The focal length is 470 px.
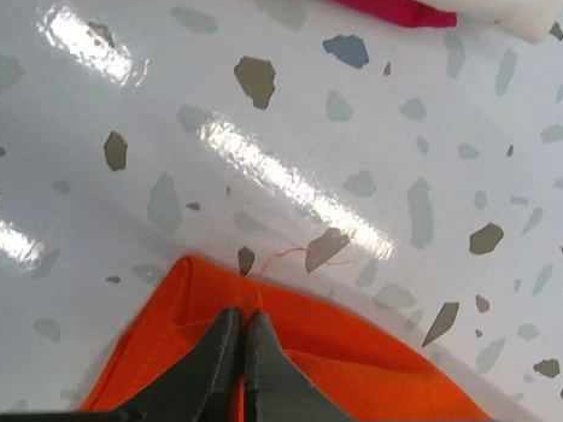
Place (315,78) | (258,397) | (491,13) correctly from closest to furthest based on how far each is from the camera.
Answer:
(258,397), (491,13), (315,78)

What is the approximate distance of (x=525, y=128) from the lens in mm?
218

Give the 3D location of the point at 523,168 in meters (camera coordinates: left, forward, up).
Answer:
(-0.113, 0.222, 0.020)

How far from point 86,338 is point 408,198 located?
146 millimetres

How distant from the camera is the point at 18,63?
0.518 ft

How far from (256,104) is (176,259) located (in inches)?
2.67

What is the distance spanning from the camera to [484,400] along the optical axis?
0.800 feet

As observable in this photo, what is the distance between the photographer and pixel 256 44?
0.178 meters

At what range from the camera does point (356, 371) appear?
0.207 m

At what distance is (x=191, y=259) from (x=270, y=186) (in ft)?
0.141

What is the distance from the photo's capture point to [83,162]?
0.554ft

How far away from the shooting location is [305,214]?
19.6 centimetres

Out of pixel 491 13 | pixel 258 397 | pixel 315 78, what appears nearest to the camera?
pixel 258 397

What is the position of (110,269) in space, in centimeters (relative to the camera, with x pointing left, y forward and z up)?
(6.6, 17.8, -2.3)

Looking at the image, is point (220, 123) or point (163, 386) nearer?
point (163, 386)

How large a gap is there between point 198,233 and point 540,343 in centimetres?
19.1

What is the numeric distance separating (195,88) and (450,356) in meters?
0.174

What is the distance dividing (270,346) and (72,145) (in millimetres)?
109

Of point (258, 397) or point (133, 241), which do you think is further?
point (133, 241)

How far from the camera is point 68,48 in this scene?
0.529ft

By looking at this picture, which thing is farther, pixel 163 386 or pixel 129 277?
pixel 129 277

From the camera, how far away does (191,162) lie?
18.0cm

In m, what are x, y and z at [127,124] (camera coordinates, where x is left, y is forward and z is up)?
(0.056, 0.171, 0.031)
